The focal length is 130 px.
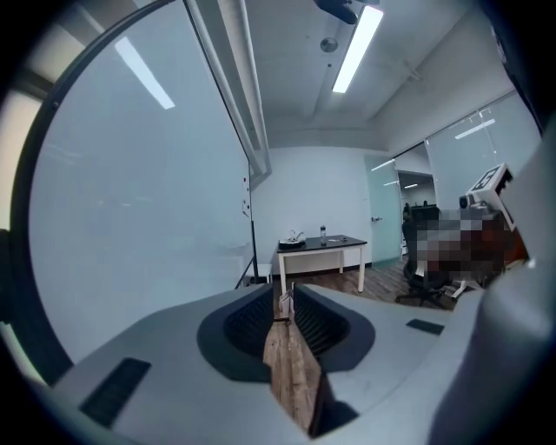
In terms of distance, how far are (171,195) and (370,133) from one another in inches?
146.26

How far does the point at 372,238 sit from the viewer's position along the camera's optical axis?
2346 mm

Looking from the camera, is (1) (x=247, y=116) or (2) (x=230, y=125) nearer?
(2) (x=230, y=125)

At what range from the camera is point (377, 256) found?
2345 millimetres

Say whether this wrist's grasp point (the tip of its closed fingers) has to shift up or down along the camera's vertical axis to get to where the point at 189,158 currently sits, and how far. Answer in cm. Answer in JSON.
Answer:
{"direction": "up", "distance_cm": 21.3}

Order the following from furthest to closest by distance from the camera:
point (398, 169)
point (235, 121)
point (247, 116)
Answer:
point (398, 169)
point (247, 116)
point (235, 121)

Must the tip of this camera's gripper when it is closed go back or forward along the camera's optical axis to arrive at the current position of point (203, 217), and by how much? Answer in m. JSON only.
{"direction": "forward", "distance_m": 0.244}

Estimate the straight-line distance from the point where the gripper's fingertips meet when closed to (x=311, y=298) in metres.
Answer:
0.031

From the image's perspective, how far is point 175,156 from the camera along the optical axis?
0.734 feet

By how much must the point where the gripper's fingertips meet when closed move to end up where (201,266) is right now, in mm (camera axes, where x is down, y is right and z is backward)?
(70, -222, -207)

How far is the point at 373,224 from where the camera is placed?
7.695ft

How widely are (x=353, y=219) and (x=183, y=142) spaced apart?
2664 mm

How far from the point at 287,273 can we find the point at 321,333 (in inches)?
98.13

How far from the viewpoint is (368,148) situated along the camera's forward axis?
7.721 ft

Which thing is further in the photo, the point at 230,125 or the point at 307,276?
the point at 307,276

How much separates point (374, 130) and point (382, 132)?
20.0 cm

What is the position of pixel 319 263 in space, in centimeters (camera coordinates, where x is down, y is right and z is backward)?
(81.2, 73.7, -238.7)

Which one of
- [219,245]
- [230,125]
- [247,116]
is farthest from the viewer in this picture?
[247,116]

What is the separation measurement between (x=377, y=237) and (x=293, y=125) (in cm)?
290.6

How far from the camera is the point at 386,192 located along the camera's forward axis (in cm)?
234.5

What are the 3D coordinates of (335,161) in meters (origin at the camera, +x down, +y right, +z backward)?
(-1.189, 1.088, -2.354)

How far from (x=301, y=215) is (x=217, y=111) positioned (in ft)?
6.748

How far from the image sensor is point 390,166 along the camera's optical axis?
7.687ft

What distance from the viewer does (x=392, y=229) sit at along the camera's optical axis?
234.1 cm

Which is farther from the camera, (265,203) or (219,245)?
(265,203)

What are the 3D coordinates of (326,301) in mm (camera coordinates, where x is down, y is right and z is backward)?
(49, 28, -71)

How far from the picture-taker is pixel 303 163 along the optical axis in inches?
92.67
